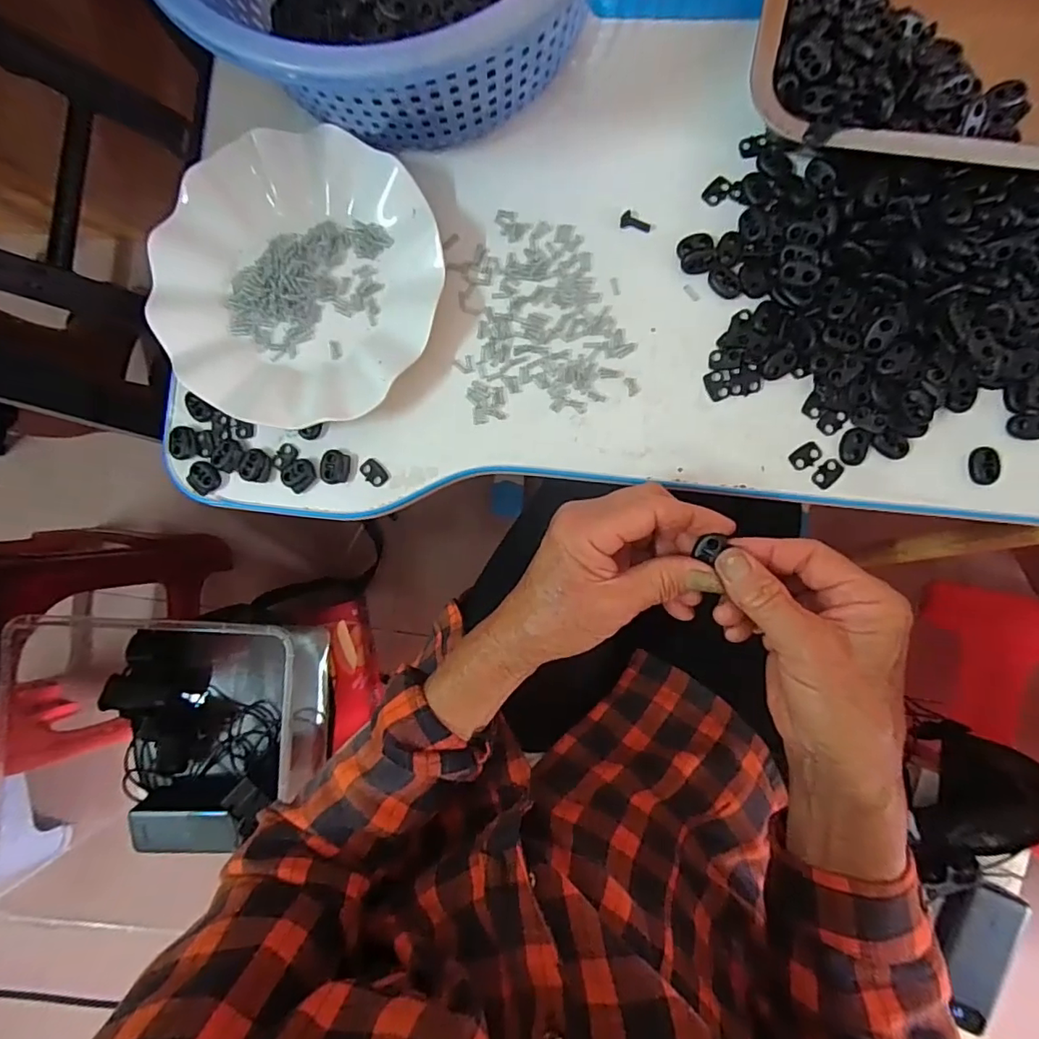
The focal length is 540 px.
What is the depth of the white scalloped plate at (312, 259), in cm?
34.7
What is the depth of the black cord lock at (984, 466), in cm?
31.9
